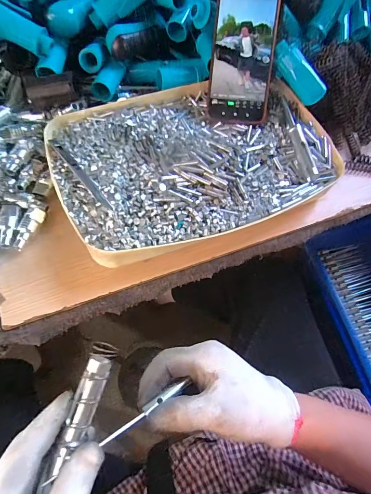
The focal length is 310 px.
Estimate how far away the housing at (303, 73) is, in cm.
39.5
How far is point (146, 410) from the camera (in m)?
0.254
